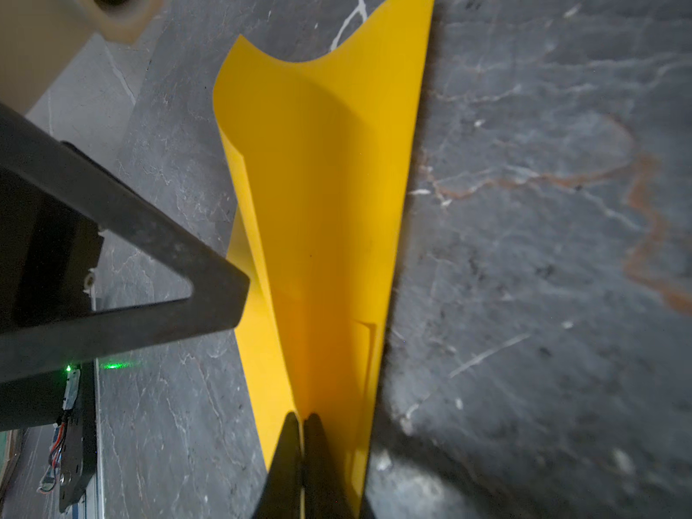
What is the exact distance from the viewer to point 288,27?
152 mm

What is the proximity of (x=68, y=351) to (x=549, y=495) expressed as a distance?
11.0cm

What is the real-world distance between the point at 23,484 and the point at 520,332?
26.20 inches

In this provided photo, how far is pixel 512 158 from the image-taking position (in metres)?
0.079

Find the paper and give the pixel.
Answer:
(325, 225)

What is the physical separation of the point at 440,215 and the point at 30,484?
23.93 inches

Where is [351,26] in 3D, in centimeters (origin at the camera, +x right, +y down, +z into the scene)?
(0.1, -9.0, 12.2)

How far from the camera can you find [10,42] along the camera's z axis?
0.242 ft

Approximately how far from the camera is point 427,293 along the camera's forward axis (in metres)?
0.084

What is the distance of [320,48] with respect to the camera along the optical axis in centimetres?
13.2

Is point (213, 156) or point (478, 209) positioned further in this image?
point (213, 156)

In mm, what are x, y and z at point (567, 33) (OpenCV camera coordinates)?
(51, -50, 77)

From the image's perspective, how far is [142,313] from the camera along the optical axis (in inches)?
2.76

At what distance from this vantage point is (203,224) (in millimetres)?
172

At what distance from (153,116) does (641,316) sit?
0.369 m

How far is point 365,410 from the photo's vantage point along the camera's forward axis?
8.6cm

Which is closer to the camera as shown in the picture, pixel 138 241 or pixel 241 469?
pixel 138 241

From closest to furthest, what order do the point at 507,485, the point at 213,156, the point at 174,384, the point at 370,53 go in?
the point at 507,485, the point at 370,53, the point at 174,384, the point at 213,156
